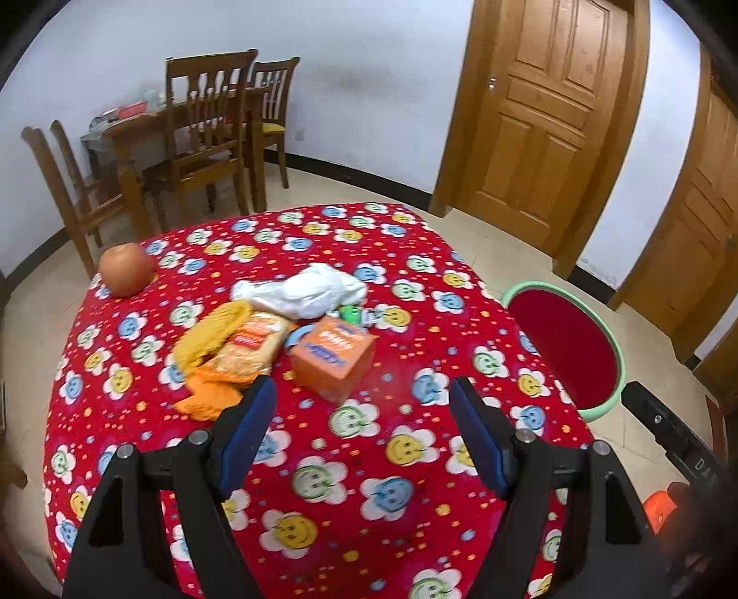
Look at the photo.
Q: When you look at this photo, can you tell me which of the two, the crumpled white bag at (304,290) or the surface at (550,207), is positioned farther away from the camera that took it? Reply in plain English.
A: Probably the surface at (550,207).
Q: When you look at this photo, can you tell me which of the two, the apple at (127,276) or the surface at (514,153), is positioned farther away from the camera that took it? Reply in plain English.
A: Probably the surface at (514,153).
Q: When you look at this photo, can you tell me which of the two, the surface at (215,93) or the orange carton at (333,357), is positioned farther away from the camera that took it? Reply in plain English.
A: Probably the surface at (215,93).
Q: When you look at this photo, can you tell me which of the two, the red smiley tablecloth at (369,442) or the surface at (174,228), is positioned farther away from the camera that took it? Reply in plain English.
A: Probably the surface at (174,228).
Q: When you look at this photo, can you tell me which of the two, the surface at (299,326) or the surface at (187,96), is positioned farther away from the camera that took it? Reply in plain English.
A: Probably the surface at (187,96).
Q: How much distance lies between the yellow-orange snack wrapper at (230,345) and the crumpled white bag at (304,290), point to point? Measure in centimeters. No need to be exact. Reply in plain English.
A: The distance is about 8cm.
